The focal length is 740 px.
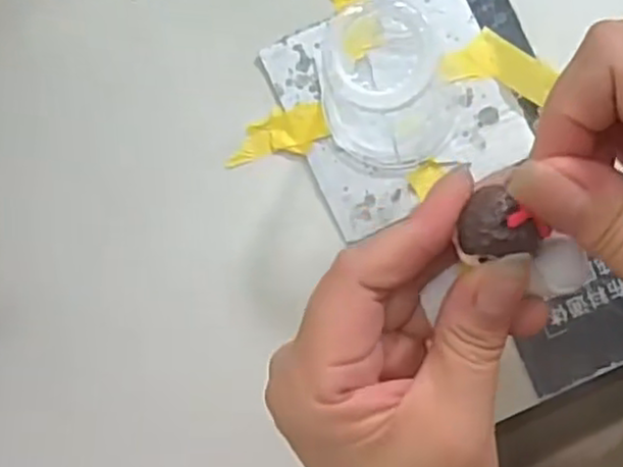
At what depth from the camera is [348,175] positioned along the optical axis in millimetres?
312

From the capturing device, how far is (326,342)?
20.1cm

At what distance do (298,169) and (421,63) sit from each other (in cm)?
8.6

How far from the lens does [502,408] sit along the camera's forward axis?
0.30 meters

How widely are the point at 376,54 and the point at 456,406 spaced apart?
122 millimetres

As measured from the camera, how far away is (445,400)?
7.99 inches

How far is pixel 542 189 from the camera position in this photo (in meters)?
0.18

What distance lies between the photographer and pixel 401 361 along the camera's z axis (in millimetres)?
224

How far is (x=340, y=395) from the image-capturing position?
204 mm

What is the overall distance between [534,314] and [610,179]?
0.05m

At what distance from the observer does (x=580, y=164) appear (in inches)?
7.13

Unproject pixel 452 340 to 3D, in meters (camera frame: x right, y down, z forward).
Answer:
(0.040, 0.030, 0.205)

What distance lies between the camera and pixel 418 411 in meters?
0.20

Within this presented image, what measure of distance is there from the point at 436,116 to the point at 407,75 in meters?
0.06

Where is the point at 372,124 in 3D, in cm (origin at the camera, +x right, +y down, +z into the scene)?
(2.7, -4.5, 30.7)

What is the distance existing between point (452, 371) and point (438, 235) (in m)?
0.04

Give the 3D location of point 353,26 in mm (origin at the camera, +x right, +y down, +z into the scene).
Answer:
(16, -72, 256)
